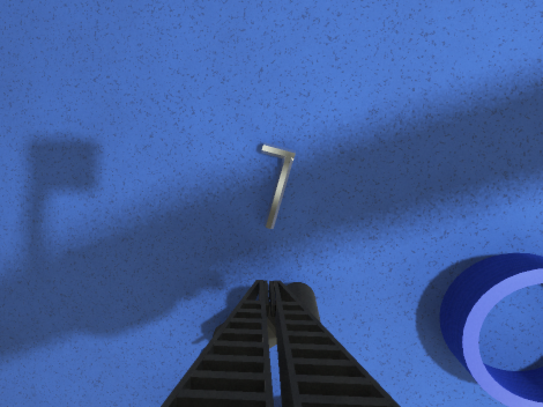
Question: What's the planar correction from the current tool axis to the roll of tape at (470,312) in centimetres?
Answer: Adjust 12.5 cm right and 3.2 cm down.

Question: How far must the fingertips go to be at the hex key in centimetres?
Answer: 7.6 cm in a straight line.

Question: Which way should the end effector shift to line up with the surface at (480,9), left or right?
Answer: Right, no doubt.

